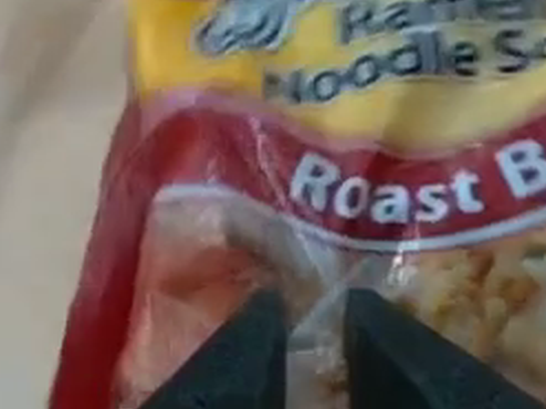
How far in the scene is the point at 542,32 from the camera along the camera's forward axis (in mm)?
117

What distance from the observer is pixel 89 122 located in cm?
18.0

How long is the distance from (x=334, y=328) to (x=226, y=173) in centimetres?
3.2

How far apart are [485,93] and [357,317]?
0.044 meters

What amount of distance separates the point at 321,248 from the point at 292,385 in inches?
0.83

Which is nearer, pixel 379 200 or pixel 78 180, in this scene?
pixel 379 200

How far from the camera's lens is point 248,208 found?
115 millimetres

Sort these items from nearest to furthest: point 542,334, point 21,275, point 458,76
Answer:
point 542,334 → point 458,76 → point 21,275

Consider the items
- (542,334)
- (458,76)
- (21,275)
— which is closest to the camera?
(542,334)

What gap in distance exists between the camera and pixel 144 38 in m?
0.142

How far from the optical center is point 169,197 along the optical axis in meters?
0.119

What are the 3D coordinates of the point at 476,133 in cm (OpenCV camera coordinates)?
(3.2, -1.1, 11.2)

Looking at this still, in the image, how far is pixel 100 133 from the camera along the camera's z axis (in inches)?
6.93

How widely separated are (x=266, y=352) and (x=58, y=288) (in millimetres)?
85

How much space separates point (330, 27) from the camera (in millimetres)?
131

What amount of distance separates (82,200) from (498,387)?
0.116m

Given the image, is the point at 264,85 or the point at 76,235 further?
the point at 76,235

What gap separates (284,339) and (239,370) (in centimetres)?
1.3

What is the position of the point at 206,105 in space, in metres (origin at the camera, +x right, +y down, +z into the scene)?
(-0.012, -0.018, 0.128)

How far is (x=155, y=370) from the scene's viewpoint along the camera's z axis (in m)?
0.105

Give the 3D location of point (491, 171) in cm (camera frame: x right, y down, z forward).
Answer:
(3.3, -0.5, 11.0)

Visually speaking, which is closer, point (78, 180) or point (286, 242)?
point (286, 242)

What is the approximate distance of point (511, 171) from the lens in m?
0.109
